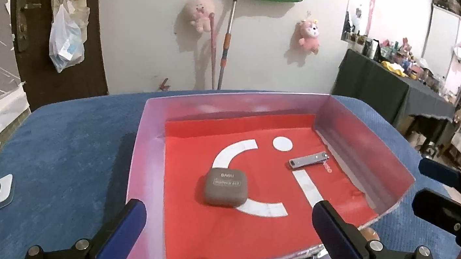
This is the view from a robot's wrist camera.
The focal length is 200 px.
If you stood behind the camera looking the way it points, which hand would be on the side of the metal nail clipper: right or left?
right
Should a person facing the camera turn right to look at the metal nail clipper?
no
